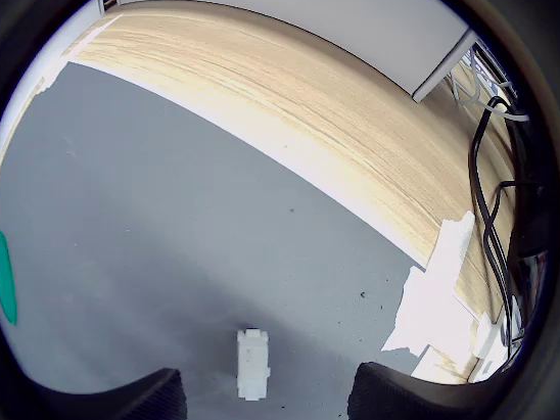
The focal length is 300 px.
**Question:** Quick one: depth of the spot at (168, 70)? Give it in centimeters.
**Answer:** Estimated at 13.3 centimeters.

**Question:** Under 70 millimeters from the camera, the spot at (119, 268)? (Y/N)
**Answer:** N

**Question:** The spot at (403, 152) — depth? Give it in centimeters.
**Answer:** Maybe 13.6 centimeters.

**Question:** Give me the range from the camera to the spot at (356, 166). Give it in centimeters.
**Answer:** The camera is 13.0 centimeters from the spot at (356, 166).

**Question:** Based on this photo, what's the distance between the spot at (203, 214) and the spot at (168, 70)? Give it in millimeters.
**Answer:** It's about 91 millimeters.

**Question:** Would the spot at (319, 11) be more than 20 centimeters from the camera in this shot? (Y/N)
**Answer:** N

